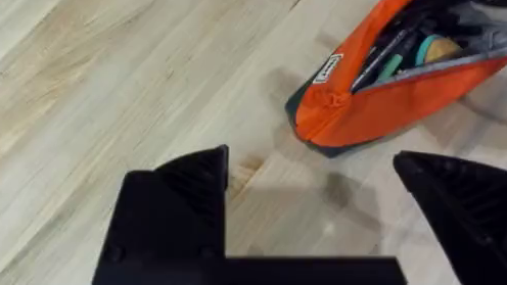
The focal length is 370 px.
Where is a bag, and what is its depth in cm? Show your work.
Pixel: (420, 52)
Edges: (297, 134), (474, 9)
Apparent span = √((474 − 297)² + (134 − 9)²) = 217 px
Actual span ≈ 22.8 cm
Distance from the camera = focal length × actual span / apparent span = 370 × 22.8 / 217 = 38.9 cm
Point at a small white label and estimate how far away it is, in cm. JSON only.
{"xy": [323, 76], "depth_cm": 37.0}
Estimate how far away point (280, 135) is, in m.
0.404
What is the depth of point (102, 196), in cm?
39.7
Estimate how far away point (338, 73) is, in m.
0.340
